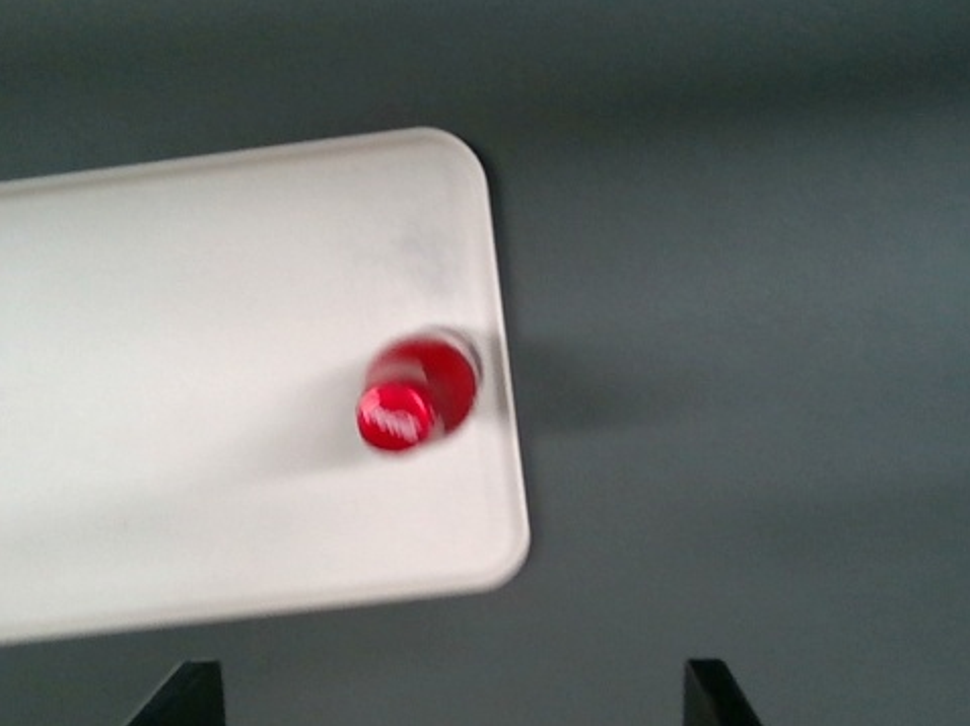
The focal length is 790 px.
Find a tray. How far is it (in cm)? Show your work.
Location: (82, 345)
Edges: (152, 164), (206, 619)
Apparent span = √((206 - 152)² + (619 - 164)²) = 458 px
Physical span ≈ 27.2 cm
Depth = focal length × physical span / apparent span = 790 × 27.2 / 458 = 46.9 cm
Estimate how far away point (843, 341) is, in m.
0.458
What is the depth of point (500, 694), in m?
0.489
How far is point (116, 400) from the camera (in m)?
0.461
